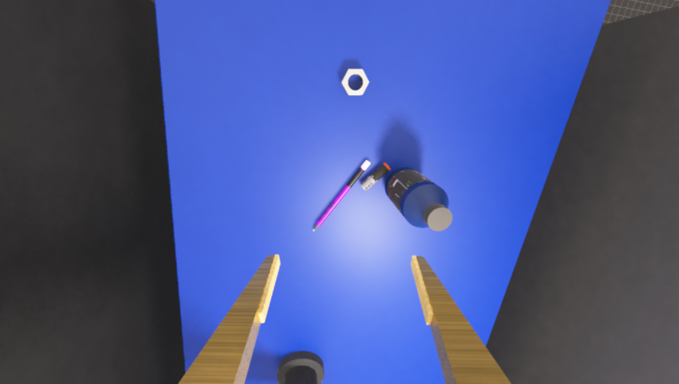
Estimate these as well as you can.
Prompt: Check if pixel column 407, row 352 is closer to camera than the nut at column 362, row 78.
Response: No

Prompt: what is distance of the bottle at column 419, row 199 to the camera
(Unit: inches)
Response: About 13.3 in

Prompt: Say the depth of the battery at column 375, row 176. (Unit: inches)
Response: About 16.4 in

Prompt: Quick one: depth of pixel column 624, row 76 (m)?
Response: About 0.505 m

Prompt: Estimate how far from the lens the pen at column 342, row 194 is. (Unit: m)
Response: About 0.426 m

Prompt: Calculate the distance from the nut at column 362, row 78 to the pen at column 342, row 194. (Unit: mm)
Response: About 167 mm

